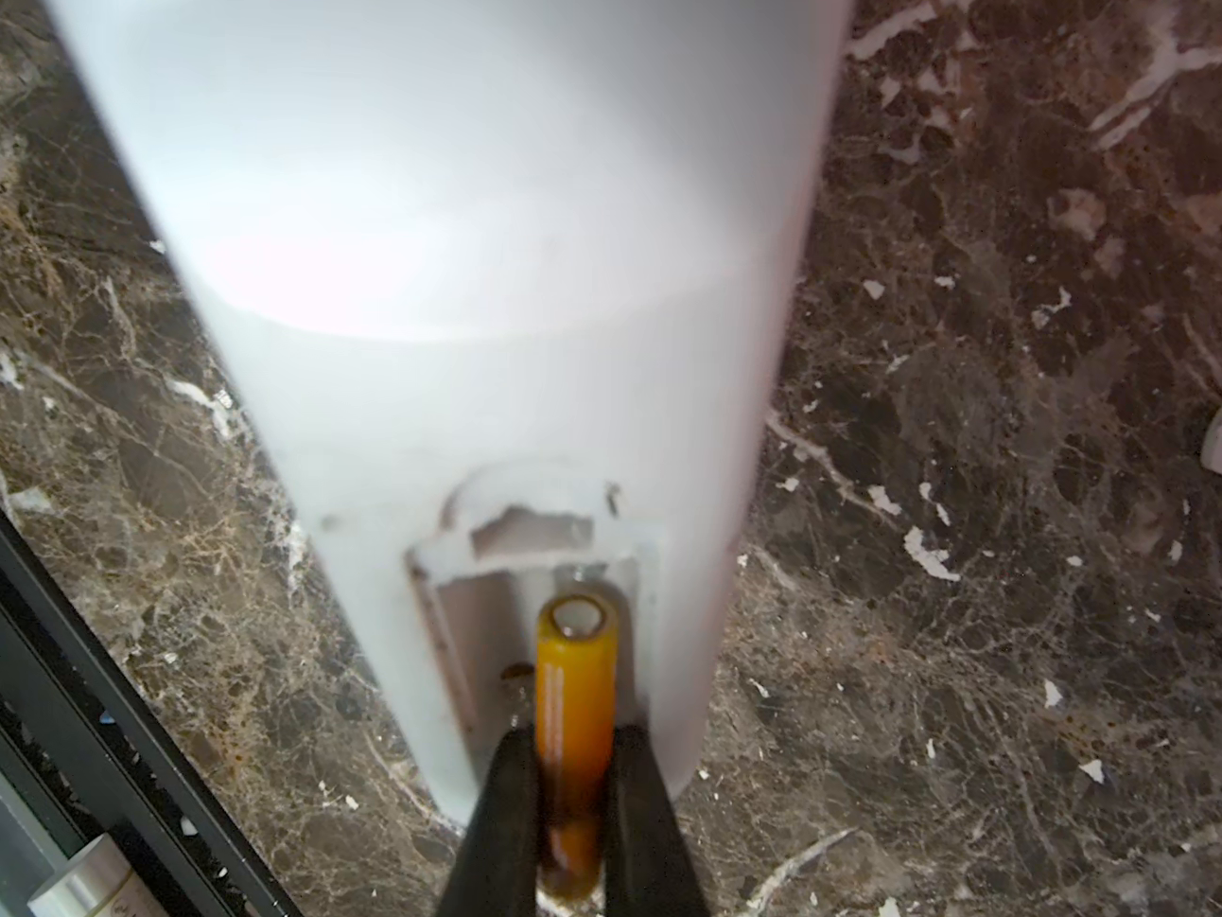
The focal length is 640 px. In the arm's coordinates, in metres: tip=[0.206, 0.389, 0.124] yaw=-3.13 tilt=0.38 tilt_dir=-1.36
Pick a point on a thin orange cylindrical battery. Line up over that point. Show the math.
Thin orange cylindrical battery: pixel (576, 626)
Going straight down, the gripper lands at: (559, 765)
Error right in the picture ≈ 0.003 m
Error up in the picture ≈ 0.027 m
Picture right, in the arm's axes = (cos(yaw), sin(yaw)) = (cos(-3.13), sin(-3.13)) = (-1.000, -0.012)
Picture up, in the arm's axes = (-sin(yaw), cos(yaw)) = (0.012, -1.000)
Move = error right × picture right + error up × picture up = 0.003 × (-1.000, -0.012) + 0.027 × (0.012, -1.000) = (-0.003, -0.027) m
New position = tip + move = (0.206, 0.389) + (-0.003, -0.027) = (0.203, 0.362) m
Length of the move = √((-0.003)² + (-0.027)²) = 0.027 m
Lined up before moving (within 0.02 m)? 0.027 ≥ 0.02, so no
